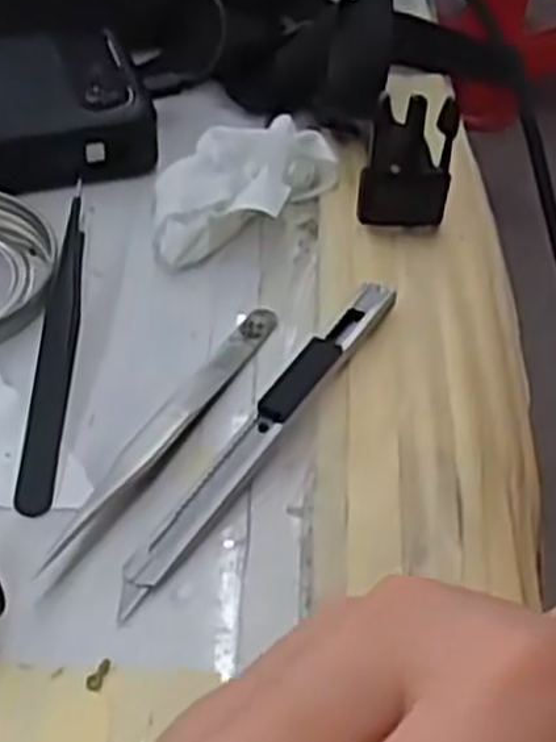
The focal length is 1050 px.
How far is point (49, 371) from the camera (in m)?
0.316
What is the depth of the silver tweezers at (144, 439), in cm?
30.1
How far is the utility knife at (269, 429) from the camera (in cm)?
29.6
